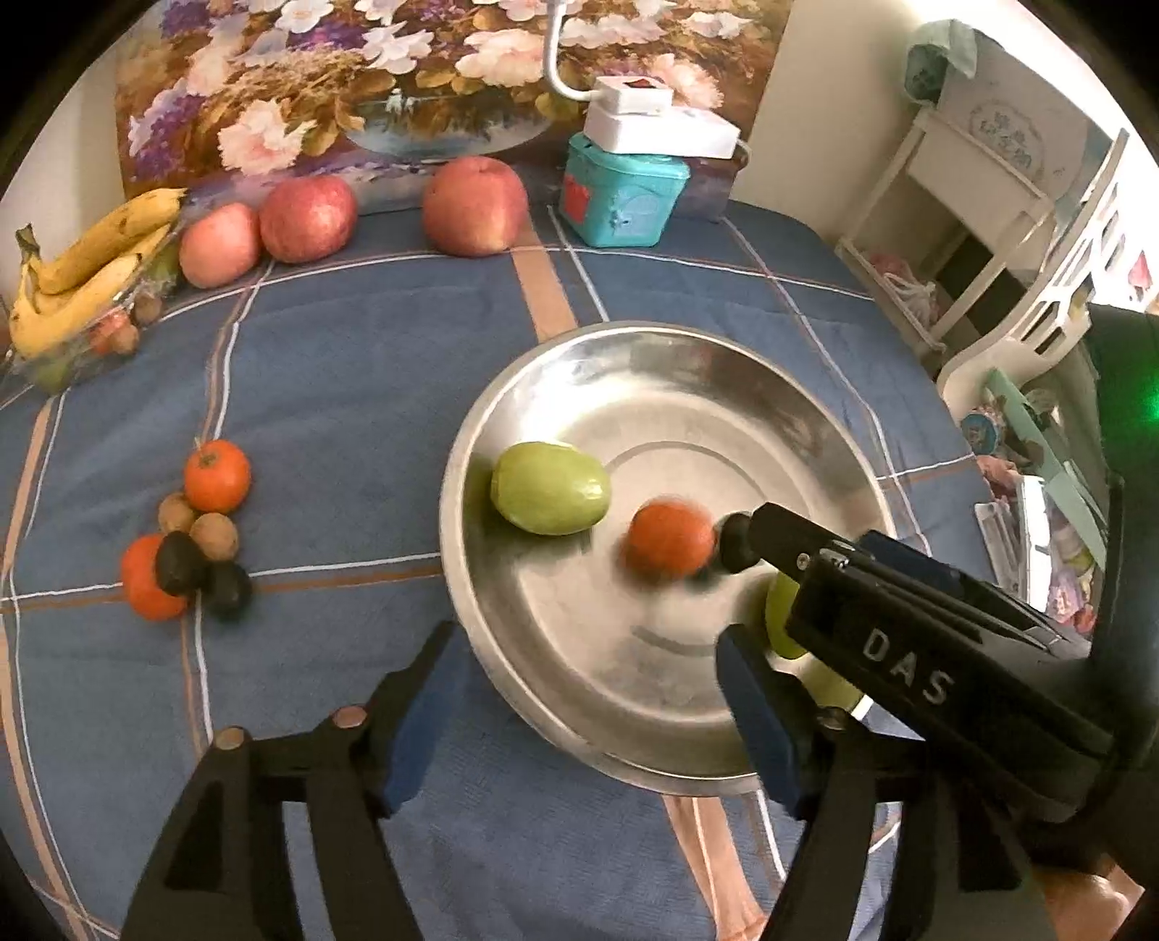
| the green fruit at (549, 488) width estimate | 49 mm |
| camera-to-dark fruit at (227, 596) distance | 137 mm |
